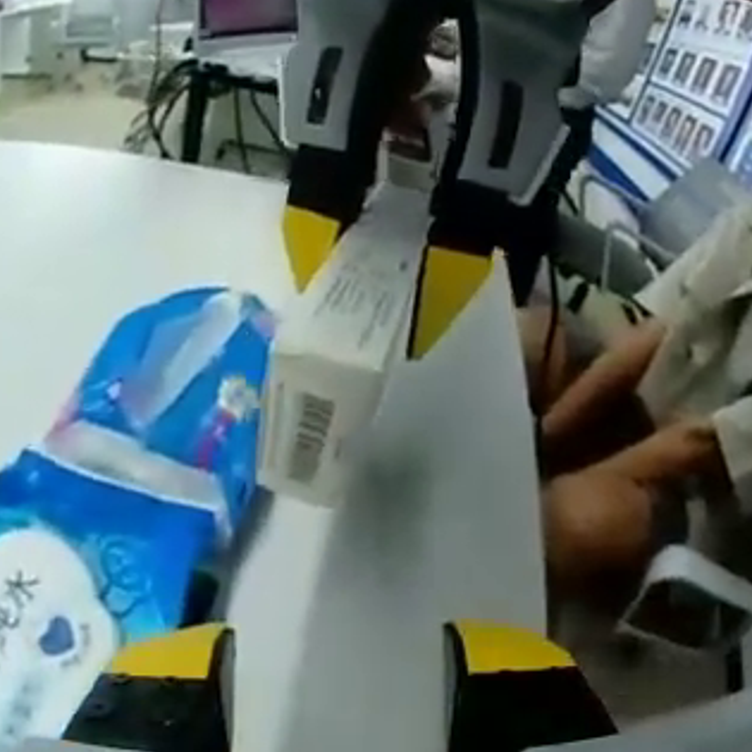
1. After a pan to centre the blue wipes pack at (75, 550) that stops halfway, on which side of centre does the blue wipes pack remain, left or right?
Left.
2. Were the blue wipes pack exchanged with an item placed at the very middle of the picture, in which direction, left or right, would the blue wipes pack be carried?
Right.
